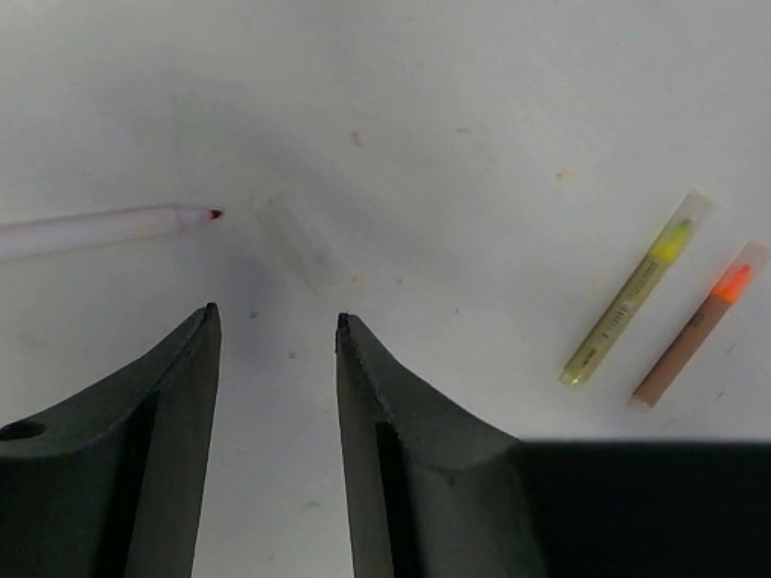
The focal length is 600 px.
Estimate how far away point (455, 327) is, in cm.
26.9
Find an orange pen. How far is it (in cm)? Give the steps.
Pixel: (755, 256)
Edges: (640, 402), (763, 245)
Apparent size = √((763 − 640)² + (402 − 245)²) = 199 px
Physical size ≈ 12.1 cm
Depth = focal length × physical size / apparent size = 600 × 12.1 / 199 = 36.5 cm
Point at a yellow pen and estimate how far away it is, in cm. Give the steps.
Pixel: (694, 210)
Edges: (568, 384), (704, 197)
Apparent size = √((704 − 568)² + (384 − 197)²) = 231 px
Physical size ≈ 12.3 cm
Depth = focal length × physical size / apparent size = 600 × 12.3 / 231 = 31.9 cm
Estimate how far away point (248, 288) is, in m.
0.219
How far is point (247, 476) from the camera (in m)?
0.247
